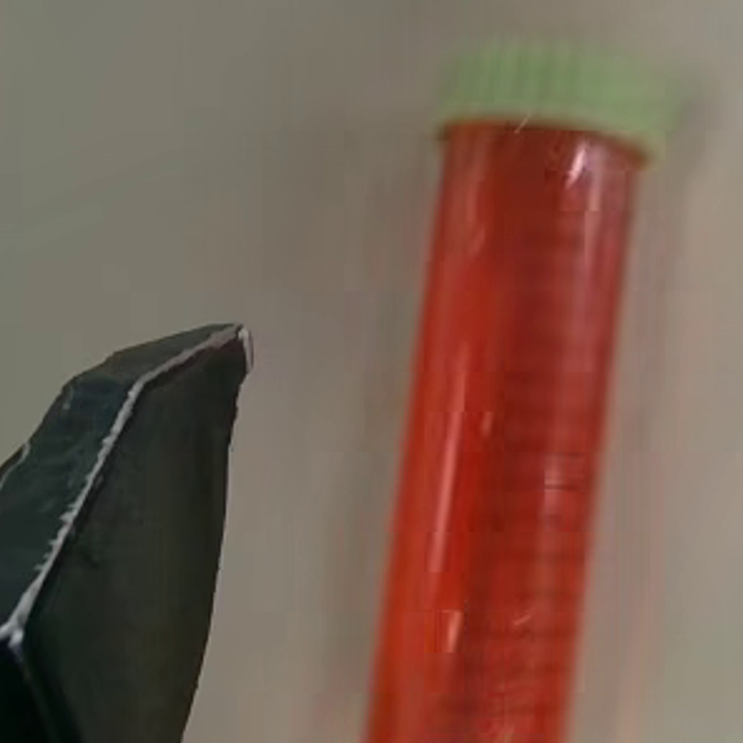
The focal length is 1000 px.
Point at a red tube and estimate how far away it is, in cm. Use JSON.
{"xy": [535, 207], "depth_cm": 14.5}
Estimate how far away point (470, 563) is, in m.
0.139
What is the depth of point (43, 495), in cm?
6.4
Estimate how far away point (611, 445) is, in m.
0.159
